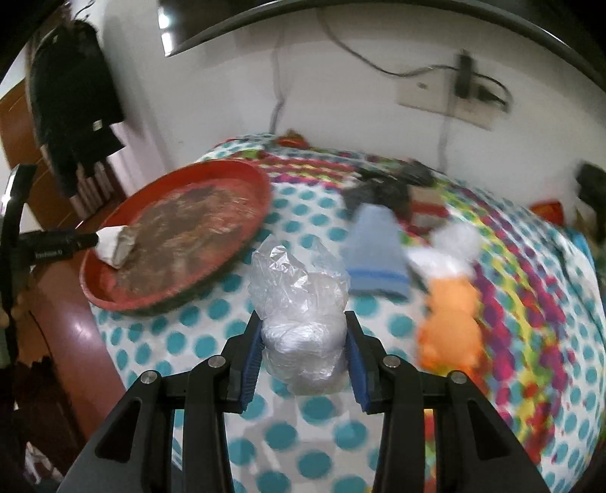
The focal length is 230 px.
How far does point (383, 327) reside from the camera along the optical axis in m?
0.188

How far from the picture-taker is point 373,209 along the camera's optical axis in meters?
0.220

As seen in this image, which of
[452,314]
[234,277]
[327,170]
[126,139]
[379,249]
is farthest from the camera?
[126,139]

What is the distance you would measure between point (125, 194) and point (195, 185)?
2.883 feet

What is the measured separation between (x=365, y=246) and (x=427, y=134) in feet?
0.933

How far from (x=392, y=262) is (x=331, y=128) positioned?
0.343 meters

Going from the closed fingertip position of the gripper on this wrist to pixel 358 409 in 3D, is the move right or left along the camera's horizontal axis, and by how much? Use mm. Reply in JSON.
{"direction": "right", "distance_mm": 39}

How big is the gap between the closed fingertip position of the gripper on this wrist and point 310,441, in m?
0.096

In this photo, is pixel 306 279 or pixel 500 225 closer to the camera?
pixel 306 279

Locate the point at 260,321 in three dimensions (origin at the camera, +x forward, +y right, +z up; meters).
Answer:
(0.104, -0.020, -0.030)

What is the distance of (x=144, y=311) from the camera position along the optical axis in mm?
217

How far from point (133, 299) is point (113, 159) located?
179.6 cm

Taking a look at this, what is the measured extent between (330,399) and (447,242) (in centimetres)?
18.1

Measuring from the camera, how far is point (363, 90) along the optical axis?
33.1cm

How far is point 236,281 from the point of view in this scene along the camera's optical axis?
0.785ft

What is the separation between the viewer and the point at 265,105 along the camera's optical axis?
1.481 feet

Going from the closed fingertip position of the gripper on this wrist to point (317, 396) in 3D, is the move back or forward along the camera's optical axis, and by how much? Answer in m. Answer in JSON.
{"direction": "forward", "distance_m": 0.025}

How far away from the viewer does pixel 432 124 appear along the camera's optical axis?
310mm

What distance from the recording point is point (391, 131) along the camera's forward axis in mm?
363

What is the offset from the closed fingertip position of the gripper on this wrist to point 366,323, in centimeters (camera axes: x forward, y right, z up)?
(6.4, 5.3, -2.1)

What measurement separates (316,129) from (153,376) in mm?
497

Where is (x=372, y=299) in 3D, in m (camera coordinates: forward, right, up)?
(0.208, 0.064, -0.039)

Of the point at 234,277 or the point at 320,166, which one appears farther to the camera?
the point at 320,166

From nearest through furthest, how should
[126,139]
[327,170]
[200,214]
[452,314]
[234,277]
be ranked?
[452,314], [234,277], [200,214], [327,170], [126,139]

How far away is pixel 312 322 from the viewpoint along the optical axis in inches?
3.95

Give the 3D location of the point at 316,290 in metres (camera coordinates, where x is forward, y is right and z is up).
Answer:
(0.112, 0.006, -0.016)

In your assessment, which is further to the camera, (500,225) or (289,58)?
(289,58)
